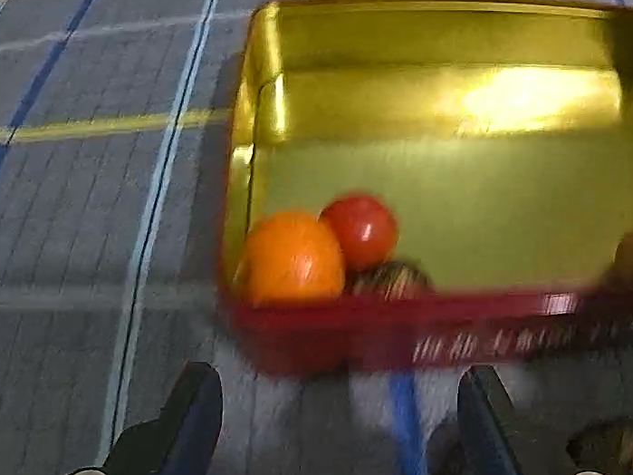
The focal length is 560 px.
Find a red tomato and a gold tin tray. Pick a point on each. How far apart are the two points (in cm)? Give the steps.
Red tomato: pixel (360, 229), depth ≈ 20.0 cm
Gold tin tray: pixel (471, 43), depth ≈ 28.4 cm
Difference in the image plane ≈ 12.0 cm
Depth difference = 28.4 - 20.0 = 8.4 cm
Straight-line distance = √(difference in the image plane² + depth difference²) = √(12.0² + 8.4²) = 14.6 cm
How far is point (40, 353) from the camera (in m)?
0.197
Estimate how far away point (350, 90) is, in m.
0.288
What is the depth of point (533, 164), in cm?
25.3
